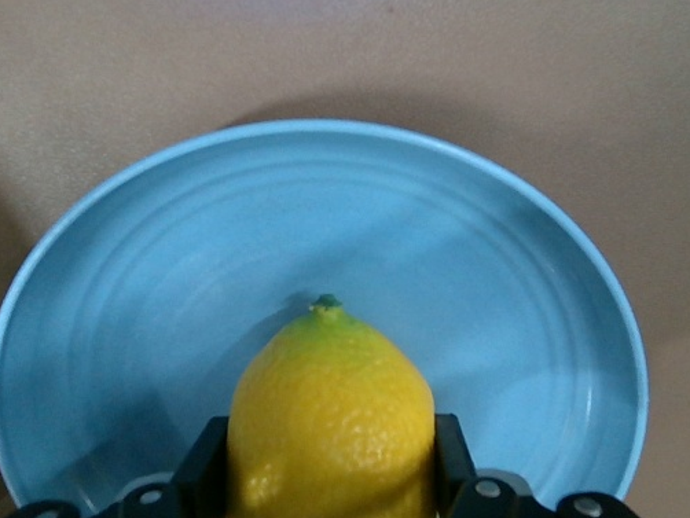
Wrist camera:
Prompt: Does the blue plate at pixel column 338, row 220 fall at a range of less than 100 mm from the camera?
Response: no

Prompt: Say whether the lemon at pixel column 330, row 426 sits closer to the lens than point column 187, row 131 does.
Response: yes

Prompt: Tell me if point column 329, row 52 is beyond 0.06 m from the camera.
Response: yes

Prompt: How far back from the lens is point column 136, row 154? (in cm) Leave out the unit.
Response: 15.9

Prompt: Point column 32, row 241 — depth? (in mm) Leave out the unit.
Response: 171

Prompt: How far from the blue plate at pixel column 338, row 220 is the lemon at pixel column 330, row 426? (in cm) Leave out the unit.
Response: 5.9

